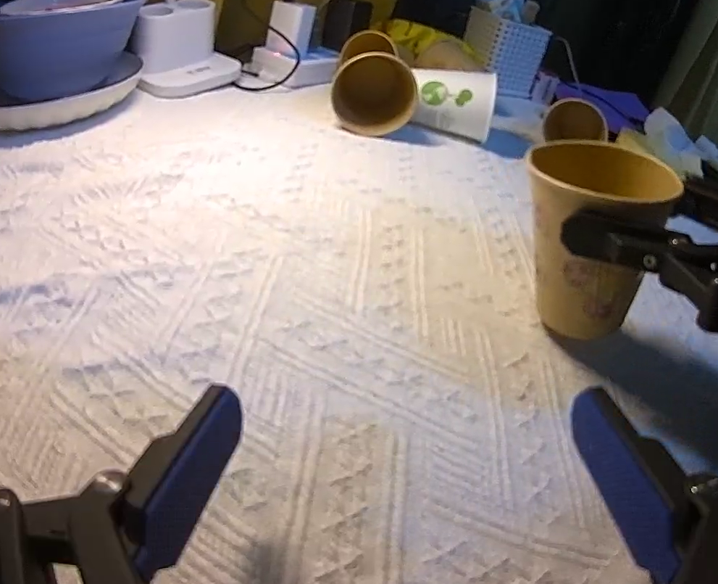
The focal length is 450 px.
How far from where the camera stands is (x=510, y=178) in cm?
36.2

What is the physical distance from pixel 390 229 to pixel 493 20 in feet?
1.47

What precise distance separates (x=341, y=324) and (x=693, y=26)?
125.7 cm

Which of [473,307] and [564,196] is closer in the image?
[564,196]

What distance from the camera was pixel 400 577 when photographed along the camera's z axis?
0.12 meters

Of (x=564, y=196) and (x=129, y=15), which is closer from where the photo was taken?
(x=564, y=196)

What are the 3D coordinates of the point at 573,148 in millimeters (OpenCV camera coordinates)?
(106, -72, 195)

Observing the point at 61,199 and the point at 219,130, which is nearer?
the point at 61,199

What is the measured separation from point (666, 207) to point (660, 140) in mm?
401

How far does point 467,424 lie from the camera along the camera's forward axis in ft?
0.56

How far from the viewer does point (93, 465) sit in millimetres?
121

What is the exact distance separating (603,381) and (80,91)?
41.9cm

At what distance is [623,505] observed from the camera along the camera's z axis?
7.6 cm

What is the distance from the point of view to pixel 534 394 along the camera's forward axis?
18.8 cm

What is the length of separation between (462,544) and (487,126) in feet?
1.14

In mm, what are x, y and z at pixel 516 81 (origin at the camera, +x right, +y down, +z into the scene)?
(224, -307, 567)

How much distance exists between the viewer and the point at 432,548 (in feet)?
0.42

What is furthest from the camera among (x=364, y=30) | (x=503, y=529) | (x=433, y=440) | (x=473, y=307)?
(x=364, y=30)

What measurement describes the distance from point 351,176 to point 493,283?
0.12m

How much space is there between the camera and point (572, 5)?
93.6 cm

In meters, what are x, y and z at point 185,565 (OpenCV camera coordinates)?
(-0.053, 0.081, 0.107)

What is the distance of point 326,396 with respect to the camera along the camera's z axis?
167 mm

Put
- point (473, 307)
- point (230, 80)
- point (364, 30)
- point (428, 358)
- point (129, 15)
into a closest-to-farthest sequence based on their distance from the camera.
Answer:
point (428, 358), point (473, 307), point (129, 15), point (230, 80), point (364, 30)
